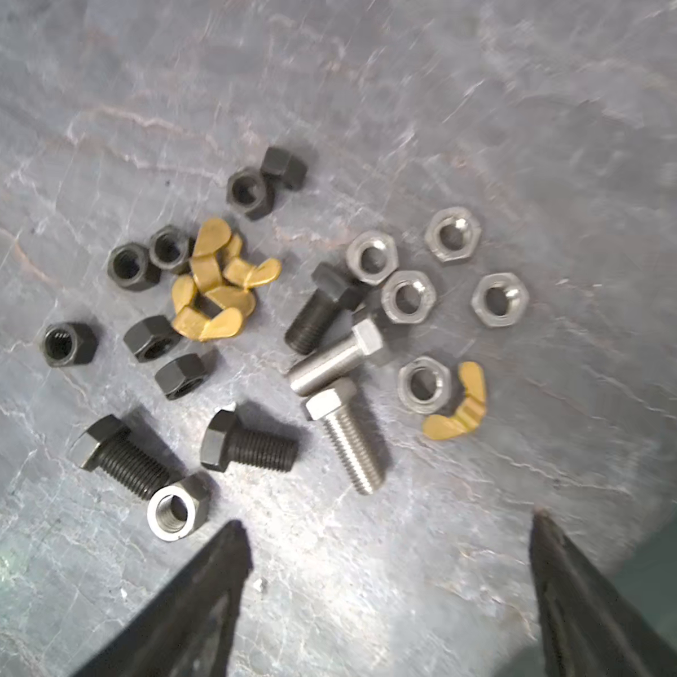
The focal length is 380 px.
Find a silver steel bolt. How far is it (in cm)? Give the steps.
Location: (328, 405)
Opposite edges: (323, 389), (383, 479)
Apparent span = sqrt((383 - 323)**2 + (479 - 389)**2) = 108 px
Physical span ~ 5.0 cm
Depth = focal length * physical span / apparent span = 380 * 5.0 / 108 = 17.6 cm
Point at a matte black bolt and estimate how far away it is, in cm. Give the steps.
Location: (339, 294)
Opposite edges: (294, 351), (345, 274)
Apparent span = sqrt((345 - 294)**2 + (351 - 274)**2) = 92 px
Physical span ~ 4.2 cm
Depth = focal length * physical span / apparent span = 380 * 4.2 / 92 = 17.3 cm
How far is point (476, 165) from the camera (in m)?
0.196
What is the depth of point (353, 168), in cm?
20.1
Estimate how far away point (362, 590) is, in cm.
18.4
